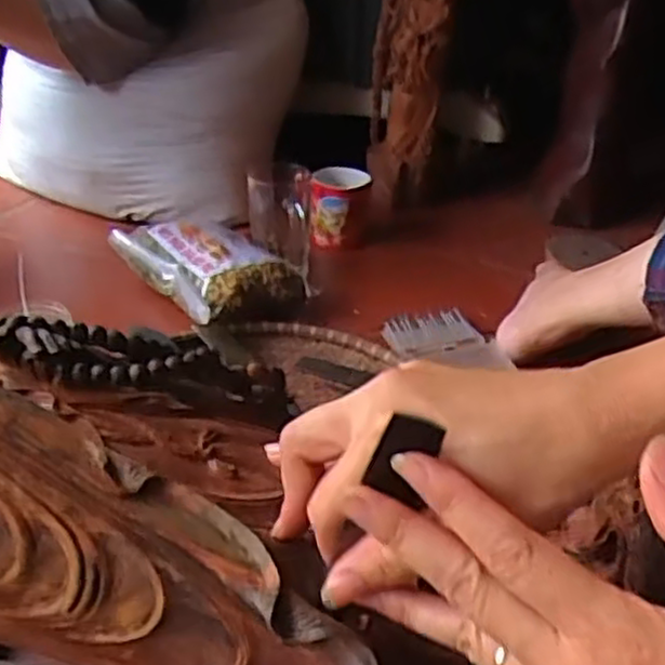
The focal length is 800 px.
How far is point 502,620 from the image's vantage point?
0.252 metres

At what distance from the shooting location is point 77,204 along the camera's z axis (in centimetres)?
113.1

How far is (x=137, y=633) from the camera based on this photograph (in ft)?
1.048

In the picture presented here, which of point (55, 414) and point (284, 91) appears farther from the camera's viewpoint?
point (284, 91)

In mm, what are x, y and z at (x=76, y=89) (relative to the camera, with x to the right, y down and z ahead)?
(-334, -317, 1035)

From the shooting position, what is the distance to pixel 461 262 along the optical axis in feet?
3.353

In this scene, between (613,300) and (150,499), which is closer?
(150,499)

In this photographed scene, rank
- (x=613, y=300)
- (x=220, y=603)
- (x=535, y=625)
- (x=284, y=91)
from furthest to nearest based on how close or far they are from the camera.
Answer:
(x=284, y=91), (x=613, y=300), (x=220, y=603), (x=535, y=625)

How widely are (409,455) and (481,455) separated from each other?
25 millimetres

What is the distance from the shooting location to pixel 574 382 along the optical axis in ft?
0.927

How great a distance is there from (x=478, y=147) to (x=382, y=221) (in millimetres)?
199

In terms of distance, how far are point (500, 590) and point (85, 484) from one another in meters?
0.169

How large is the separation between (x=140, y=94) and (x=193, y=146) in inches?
3.82

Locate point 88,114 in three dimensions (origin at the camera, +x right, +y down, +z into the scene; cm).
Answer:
(-32.4, -28.9, 105.2)

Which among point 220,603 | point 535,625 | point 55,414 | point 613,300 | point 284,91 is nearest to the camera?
point 535,625

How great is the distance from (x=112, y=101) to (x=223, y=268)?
35.8 centimetres

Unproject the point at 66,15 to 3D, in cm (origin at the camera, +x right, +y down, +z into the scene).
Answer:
(-32.4, -38.6, 96.7)

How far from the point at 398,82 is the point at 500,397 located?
86.5 centimetres

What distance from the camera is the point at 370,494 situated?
10.64 inches

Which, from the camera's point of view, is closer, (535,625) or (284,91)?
(535,625)

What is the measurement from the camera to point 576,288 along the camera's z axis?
76.4 centimetres

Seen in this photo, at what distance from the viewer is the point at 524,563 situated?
0.804 feet

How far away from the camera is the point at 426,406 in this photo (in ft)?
0.906
